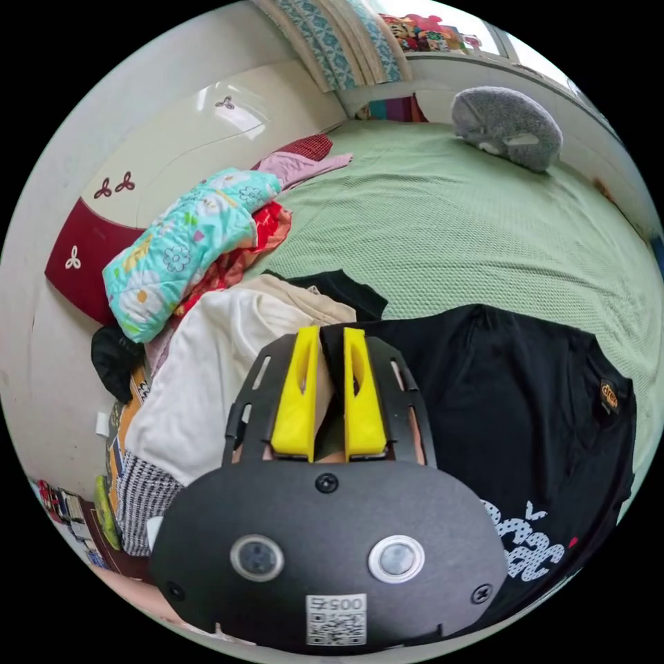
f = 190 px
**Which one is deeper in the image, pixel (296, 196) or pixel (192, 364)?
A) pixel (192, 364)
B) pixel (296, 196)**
B) pixel (296, 196)

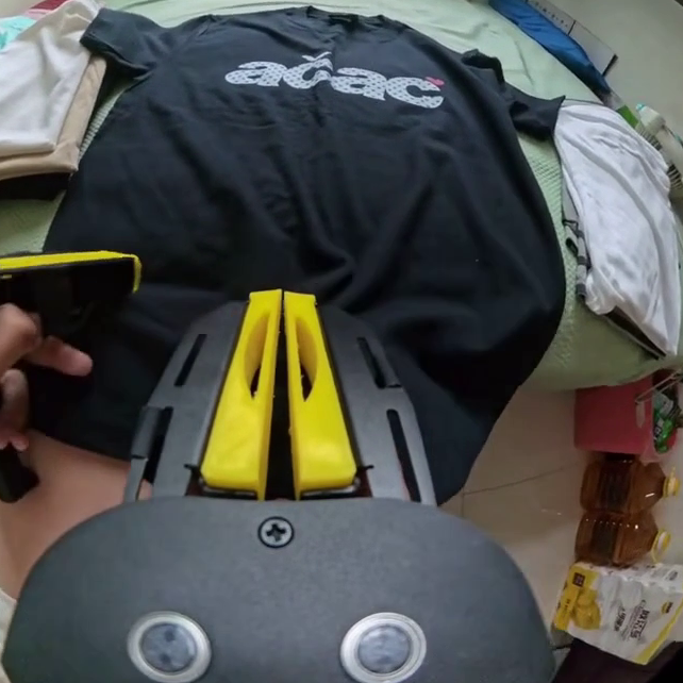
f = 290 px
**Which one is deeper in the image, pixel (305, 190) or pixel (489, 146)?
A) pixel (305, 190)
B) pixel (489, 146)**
B) pixel (489, 146)

